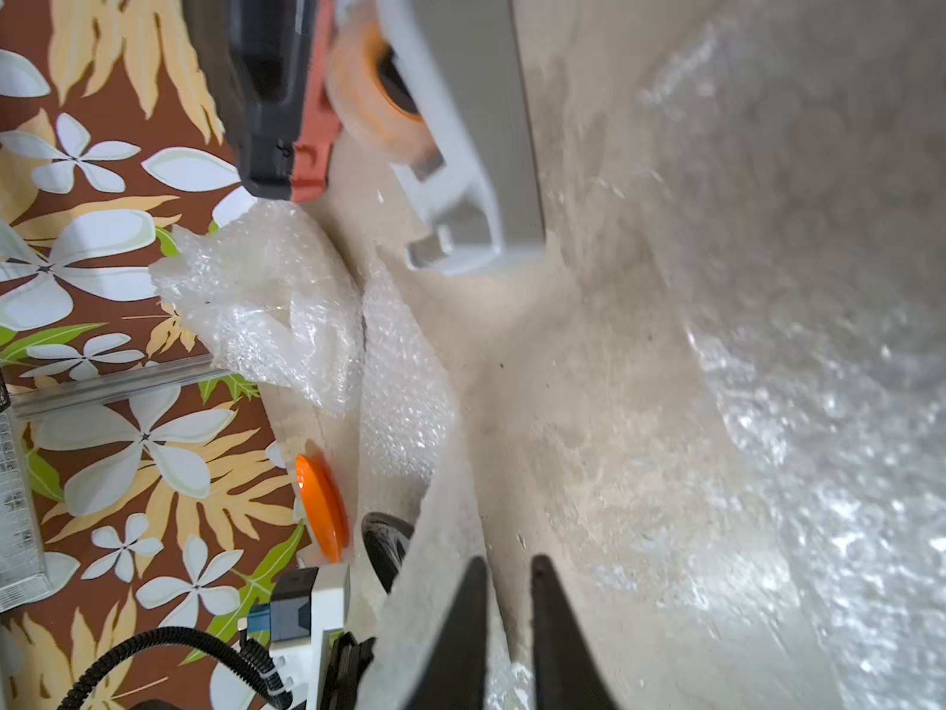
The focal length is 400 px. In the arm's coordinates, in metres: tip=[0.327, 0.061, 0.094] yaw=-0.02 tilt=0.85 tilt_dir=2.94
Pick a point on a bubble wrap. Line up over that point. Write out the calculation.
Bubble wrap: at (256, 284)
Spot straight below the gripper: (675, 451)
Gap right in the image ≈ -0.304 m
Gap up in the image ≈ 0.026 m
Image right, in the arm's axes = (cos(yaw), sin(yaw)) = (cos(-0.02), sin(-0.02)) = (1.000, -0.020)
Image up, in the arm's axes = (-sin(yaw), cos(yaw)) = (0.020, 1.000)
Move = gap right · image right + gap up · image up = -0.304 · (1.000, -0.020) + 0.026 · (0.020, 1.000) = (-0.303, 0.032) m
Goal = tip + move = (0.327, 0.061) + (-0.303, 0.032) = (0.024, 0.093) m
Distance to move = √((-0.303)² + 0.032²) = 0.305 m
Lined up before moving (within 0.02 m)? 0.305 ≥ 0.02, so no
